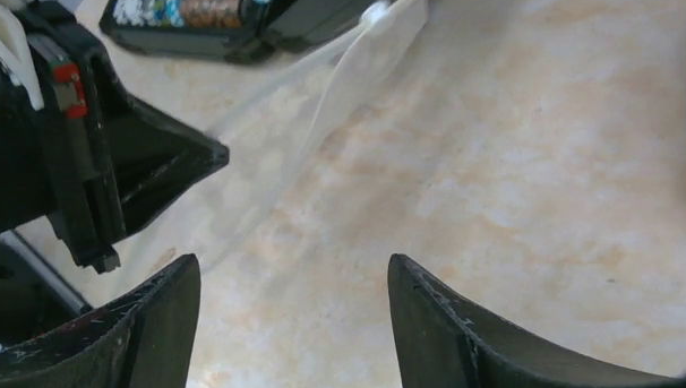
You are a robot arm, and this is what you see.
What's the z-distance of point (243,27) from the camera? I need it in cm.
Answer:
45.6cm
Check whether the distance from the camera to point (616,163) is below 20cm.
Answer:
No
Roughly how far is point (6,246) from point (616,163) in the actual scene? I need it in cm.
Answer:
61.0cm
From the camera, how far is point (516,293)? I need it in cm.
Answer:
36.5cm
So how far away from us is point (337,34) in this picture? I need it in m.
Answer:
0.399m
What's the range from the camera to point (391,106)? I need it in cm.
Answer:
44.2cm
